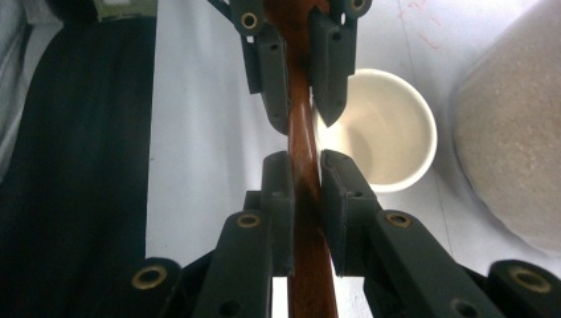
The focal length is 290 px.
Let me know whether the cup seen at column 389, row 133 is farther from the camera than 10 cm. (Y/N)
Y.
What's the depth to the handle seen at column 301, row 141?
~10 cm.
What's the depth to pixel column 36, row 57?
~28 cm.
